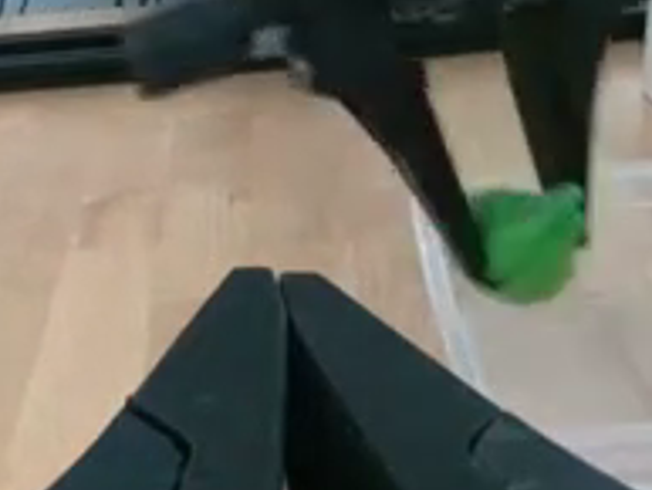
**Question:** Tell me which of the point at (x=48, y=292) and the point at (x=444, y=454) is more distant from the lens.
A. the point at (x=444, y=454)
B. the point at (x=48, y=292)
**Answer:** B.

**Question:** How much distance separates the camera from the point at (x=271, y=305)?
A. 16.6 centimeters
B. 9.8 centimeters
**Answer:** B.

**Question:** What is the distance between the camera and the point at (x=201, y=488)?
A. 14.0 centimeters
B. 29.5 centimeters
C. 6.6 centimeters
**Answer:** C.

